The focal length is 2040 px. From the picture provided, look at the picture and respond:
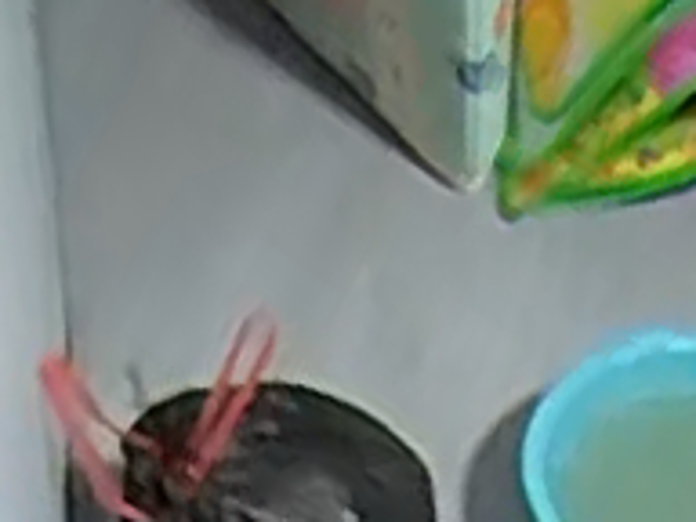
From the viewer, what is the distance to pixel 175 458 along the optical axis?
5.650 feet

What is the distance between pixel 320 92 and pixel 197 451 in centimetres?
92.5

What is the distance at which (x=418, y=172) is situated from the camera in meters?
2.47

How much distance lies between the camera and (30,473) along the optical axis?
187.7 centimetres

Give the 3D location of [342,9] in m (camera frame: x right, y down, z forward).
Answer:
(-0.006, -0.314, 2.576)

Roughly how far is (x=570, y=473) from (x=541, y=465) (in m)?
0.03

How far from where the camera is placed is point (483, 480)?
1936 mm

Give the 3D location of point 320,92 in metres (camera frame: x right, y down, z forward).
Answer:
(-0.033, -0.209, 2.565)

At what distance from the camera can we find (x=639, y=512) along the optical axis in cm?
192.2

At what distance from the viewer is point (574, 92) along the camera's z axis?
93.97 inches

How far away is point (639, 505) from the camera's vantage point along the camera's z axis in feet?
6.32

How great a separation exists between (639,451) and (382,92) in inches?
28.43

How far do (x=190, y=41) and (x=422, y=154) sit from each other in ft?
1.01

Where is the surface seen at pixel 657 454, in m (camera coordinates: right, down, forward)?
(0.300, 0.187, 1.956)

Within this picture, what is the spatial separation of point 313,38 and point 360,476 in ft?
3.29

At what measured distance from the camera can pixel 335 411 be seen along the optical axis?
1.86 m

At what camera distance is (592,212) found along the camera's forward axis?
8.156ft
